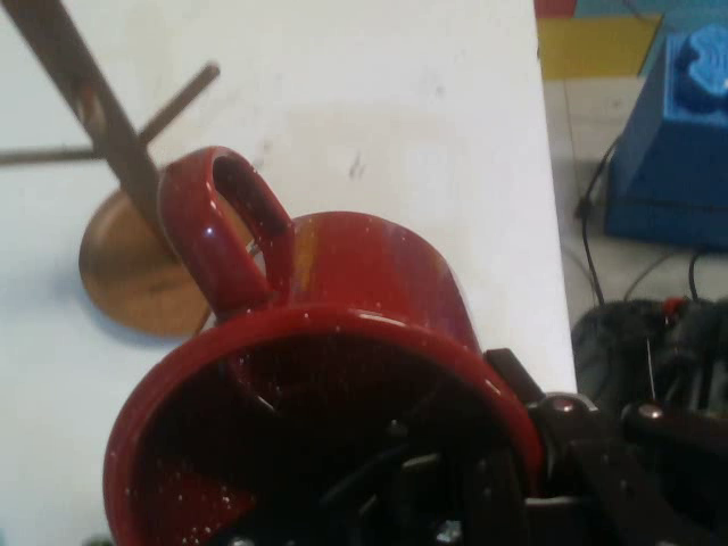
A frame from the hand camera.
<question>How far off is the mug tree at (114, 216) from whoever took this picture? Reply in plain English.</question>
<answer>Depth: 52.3 cm.</answer>
<question>how far away is pixel (613, 52) from the camera in this shot
Reply in plain English.</question>
<answer>Depth: 121.0 cm.</answer>
<question>Which sits closer to the camera, pixel (606, 127) or pixel (112, 41), in this frame? Reply in plain English.</question>
<answer>It looks like pixel (112, 41) is nearer.</answer>
